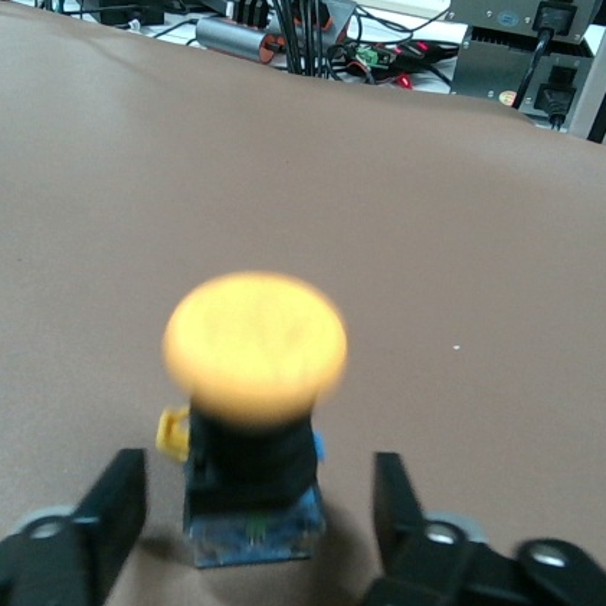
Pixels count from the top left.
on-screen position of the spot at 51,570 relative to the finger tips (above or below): Below.
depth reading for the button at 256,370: 10.8 cm.
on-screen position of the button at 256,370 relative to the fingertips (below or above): Above.
